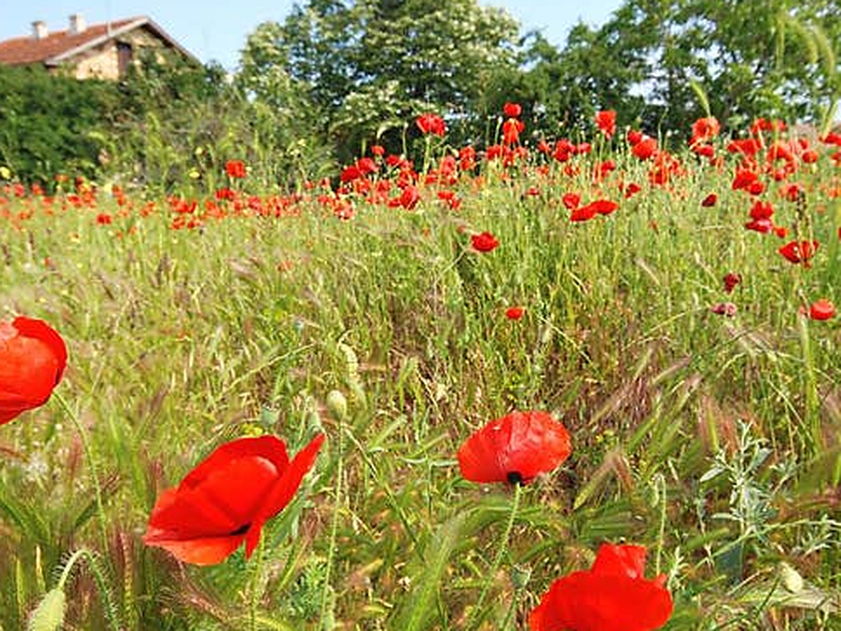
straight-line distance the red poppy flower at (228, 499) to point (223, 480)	0.3 in
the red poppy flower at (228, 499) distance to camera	15.2 in
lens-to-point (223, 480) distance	15.2 in
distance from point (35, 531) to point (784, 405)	13.6 in
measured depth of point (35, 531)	16.0 in
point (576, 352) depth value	18.3 in
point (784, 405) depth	17.5 in
